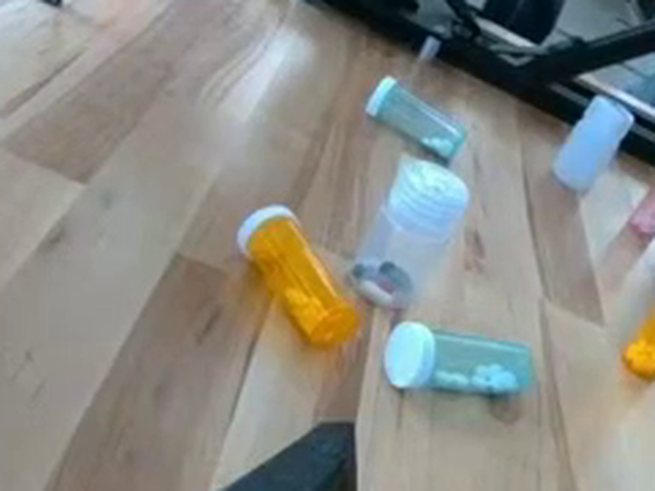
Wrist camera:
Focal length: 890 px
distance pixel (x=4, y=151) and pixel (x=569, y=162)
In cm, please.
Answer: Looks like 38.5 centimeters.
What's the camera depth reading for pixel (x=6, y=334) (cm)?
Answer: 31.2 centimeters, roughly.
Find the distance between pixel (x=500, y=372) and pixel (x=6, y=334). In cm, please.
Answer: Around 19.4 centimeters.
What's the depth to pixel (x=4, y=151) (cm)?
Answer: 39.2 centimeters.
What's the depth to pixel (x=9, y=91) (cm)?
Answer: The depth is 42.9 centimeters.
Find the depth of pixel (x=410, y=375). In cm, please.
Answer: Close to 35.4 centimeters.
